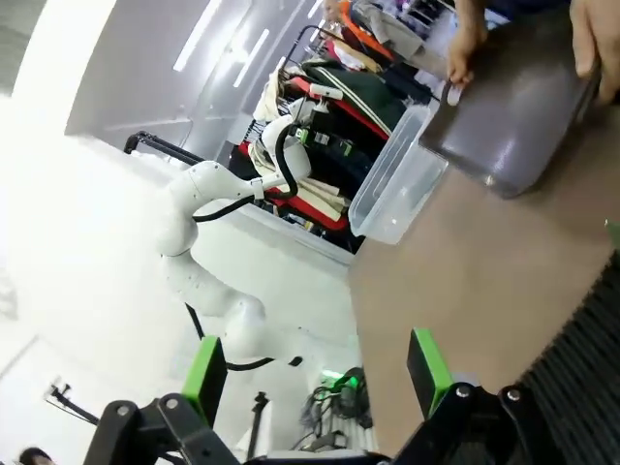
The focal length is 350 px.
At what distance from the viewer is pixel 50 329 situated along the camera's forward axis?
2.280 m

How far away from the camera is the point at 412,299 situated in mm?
609

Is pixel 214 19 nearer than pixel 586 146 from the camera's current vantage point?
No

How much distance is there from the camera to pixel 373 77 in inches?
67.91

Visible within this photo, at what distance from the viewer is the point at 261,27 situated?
4.474 meters

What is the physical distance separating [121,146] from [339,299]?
2234 mm

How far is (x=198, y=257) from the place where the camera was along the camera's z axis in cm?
200.6

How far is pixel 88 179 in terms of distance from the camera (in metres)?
1.867

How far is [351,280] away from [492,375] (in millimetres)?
650

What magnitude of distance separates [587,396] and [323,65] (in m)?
1.922

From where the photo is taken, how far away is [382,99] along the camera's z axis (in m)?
1.712

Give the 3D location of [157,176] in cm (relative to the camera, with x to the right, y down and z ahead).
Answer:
(-94.7, -39.4, 200.1)

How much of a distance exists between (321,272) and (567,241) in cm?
174.6

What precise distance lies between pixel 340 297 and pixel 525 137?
1764mm

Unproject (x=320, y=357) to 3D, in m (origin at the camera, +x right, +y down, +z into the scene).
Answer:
(0.027, 0.337, 0.968)

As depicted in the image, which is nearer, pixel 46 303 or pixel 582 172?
pixel 582 172

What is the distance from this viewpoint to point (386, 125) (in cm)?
174.7

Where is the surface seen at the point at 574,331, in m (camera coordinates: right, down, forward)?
(0.236, 0.082, 0.242)

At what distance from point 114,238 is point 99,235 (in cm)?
12.6

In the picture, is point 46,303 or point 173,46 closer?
point 46,303

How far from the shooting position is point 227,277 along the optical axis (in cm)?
204.3

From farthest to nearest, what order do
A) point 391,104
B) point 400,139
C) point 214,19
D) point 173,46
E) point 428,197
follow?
1. point 214,19
2. point 173,46
3. point 391,104
4. point 400,139
5. point 428,197

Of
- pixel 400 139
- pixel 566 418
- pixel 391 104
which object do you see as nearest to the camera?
pixel 566 418
